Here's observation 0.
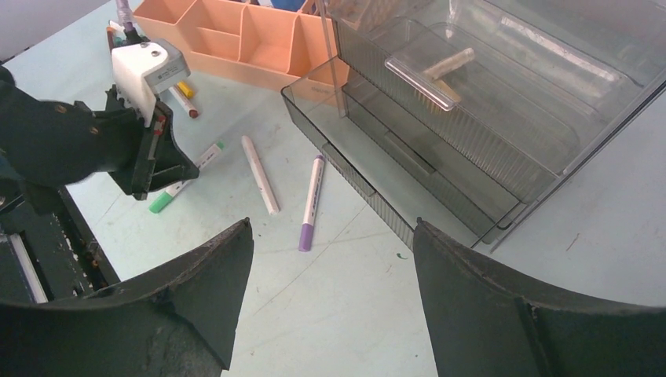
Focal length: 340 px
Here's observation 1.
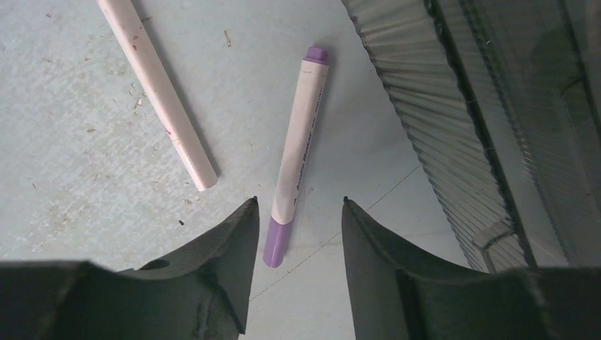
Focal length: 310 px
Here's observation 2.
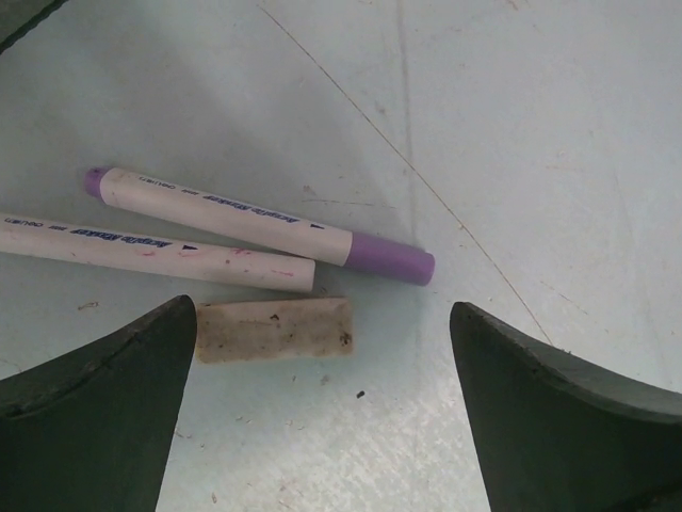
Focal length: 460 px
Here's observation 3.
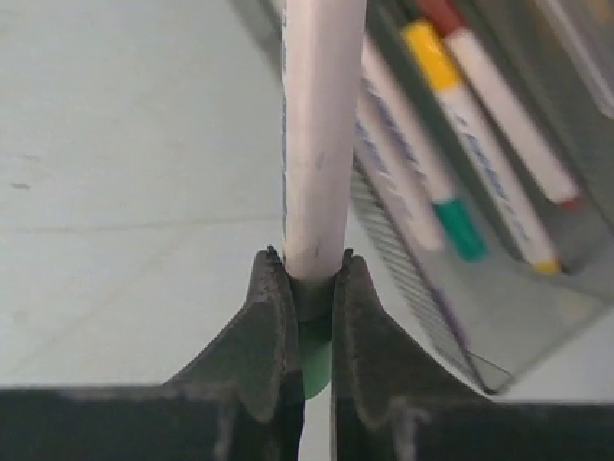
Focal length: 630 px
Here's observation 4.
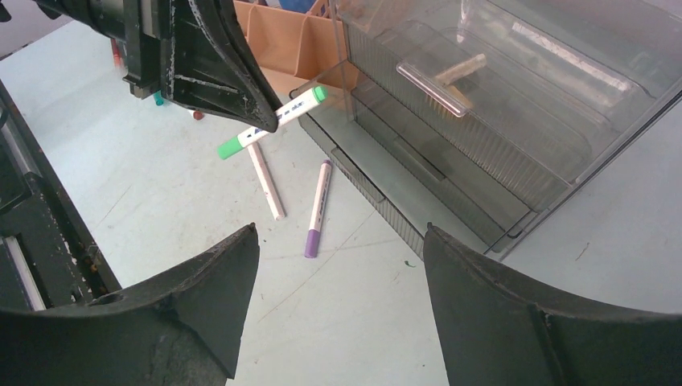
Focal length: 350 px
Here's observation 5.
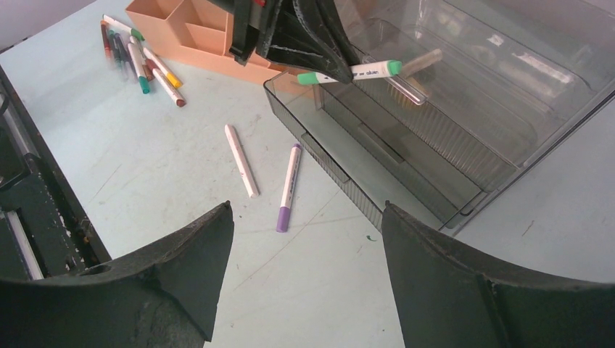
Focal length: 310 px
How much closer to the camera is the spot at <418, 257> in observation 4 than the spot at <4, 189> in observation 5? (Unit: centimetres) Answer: 8.2
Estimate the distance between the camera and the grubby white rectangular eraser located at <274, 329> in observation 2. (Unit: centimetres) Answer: 15.5
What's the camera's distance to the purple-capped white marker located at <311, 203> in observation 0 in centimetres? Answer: 39.9
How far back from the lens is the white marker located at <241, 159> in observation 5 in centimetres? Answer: 42.7
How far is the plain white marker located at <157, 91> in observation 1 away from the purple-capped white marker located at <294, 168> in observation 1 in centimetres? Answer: 7.8
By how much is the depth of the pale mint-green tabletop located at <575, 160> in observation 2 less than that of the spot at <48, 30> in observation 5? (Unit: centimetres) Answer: 45.0
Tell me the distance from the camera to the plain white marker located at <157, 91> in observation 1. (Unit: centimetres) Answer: 14.5
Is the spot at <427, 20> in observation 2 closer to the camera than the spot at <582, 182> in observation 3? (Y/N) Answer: Y.
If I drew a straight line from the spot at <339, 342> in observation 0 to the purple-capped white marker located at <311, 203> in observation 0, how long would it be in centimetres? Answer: 15.3
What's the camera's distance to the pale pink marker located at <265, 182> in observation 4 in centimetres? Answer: 42.4
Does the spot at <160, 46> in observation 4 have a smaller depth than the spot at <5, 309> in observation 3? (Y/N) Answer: Y.
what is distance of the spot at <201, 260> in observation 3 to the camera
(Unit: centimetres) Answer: 31.5
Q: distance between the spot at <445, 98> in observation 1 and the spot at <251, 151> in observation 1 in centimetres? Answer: 11.8
